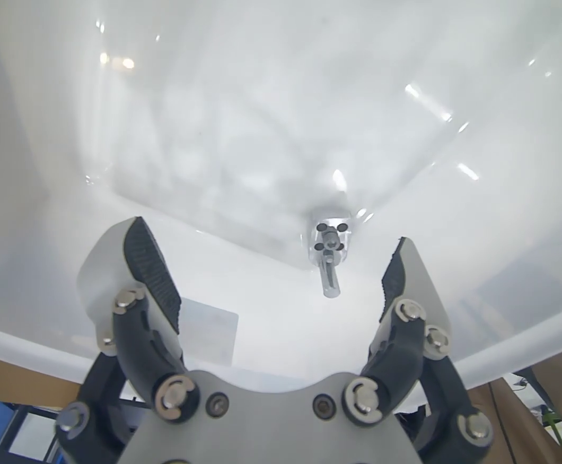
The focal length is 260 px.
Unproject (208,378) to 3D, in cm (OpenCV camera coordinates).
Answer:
(-1.8, 3.7, 6.3)

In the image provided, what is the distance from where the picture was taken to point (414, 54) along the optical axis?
10.7 centimetres

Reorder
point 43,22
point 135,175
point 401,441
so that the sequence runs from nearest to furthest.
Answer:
point 401,441 < point 43,22 < point 135,175

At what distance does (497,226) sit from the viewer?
0.169m

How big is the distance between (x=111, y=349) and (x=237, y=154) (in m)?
0.103

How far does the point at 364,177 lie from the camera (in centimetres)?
14.7

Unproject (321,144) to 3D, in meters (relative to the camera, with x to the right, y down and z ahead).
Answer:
(0.020, -0.045, 0.132)

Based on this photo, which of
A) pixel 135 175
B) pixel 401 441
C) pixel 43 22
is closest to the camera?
pixel 401 441

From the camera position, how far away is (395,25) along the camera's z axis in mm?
100

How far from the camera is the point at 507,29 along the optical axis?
10.0 cm

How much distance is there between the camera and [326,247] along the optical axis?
165 mm

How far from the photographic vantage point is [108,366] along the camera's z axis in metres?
0.076

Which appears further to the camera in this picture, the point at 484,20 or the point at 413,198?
the point at 413,198

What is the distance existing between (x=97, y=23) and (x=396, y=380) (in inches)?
6.73

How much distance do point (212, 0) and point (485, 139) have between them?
0.143m

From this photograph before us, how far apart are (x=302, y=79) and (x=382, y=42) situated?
0.035m

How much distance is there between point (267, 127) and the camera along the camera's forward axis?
0.409 ft

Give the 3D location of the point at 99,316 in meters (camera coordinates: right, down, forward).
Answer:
(-0.064, 0.030, 0.083)

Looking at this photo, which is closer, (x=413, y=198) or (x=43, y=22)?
(x=43, y=22)

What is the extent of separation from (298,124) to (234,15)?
0.052 m

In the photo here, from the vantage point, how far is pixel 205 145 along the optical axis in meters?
0.129

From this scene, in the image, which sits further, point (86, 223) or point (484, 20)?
point (86, 223)

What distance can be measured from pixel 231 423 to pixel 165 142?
12.6cm
